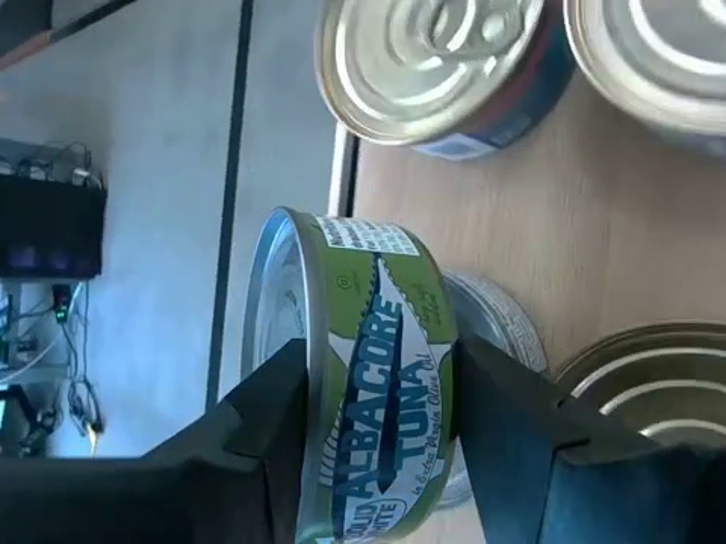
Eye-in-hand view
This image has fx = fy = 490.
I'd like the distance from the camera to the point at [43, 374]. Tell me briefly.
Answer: Its depth is about 2.53 meters.
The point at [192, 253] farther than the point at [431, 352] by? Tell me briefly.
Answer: I'd say 1.73 meters.
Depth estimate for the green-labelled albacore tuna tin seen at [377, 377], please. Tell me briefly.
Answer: Maybe 0.09 meters.
